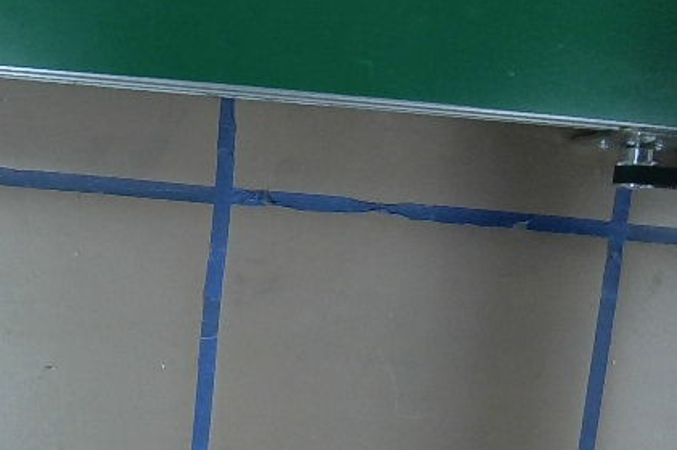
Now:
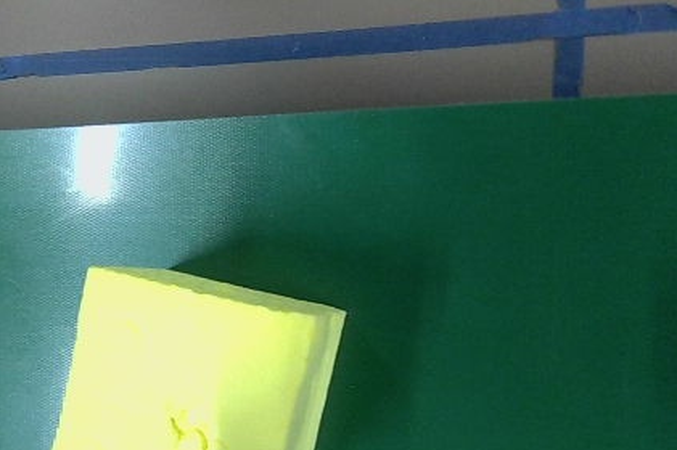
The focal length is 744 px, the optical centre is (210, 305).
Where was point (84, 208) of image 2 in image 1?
out of view
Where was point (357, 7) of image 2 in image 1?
out of view
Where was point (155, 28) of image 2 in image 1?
out of view
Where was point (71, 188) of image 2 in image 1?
out of view
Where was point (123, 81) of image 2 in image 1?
out of view
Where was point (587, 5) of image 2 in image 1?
out of view
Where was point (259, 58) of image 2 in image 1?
out of view
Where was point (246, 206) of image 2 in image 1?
out of view
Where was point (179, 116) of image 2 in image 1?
out of view
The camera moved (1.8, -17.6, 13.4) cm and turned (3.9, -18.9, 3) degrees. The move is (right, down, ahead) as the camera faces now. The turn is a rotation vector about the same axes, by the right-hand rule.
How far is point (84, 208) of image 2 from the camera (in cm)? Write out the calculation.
Same point in image 1: out of view, so can't triangulate
Depth by eye: about 25.1 cm
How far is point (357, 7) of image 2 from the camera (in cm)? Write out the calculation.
Same point in image 1: out of view, so can't triangulate
Depth by eye: about 28.7 cm
